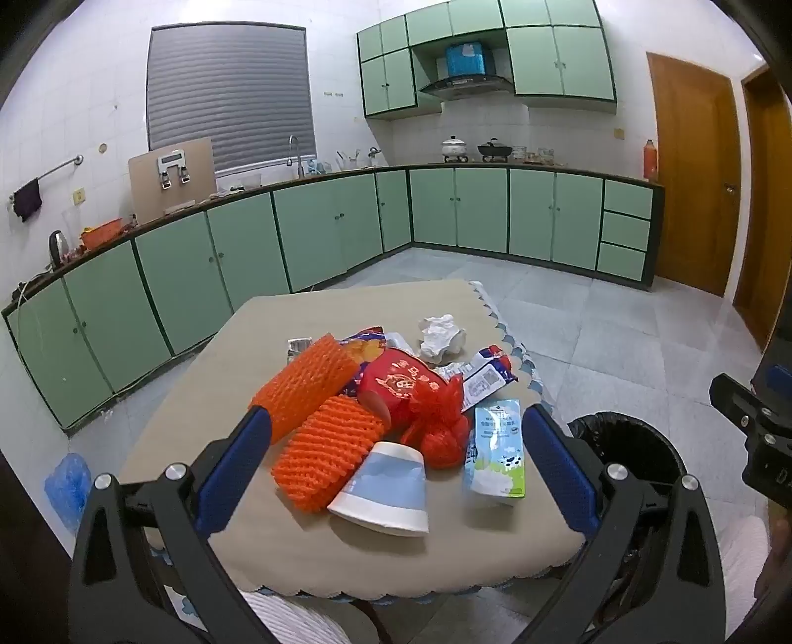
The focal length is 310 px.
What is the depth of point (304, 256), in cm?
192.2
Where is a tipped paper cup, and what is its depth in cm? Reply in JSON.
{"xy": [386, 491], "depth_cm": 21.8}
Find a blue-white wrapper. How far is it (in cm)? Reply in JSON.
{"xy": [488, 372], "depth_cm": 32.1}
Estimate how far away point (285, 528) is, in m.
0.223
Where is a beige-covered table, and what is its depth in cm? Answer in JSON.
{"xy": [258, 555], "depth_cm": 19.5}
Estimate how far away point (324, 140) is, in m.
2.337
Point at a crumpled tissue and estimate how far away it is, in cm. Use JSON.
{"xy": [441, 335], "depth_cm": 42.3}
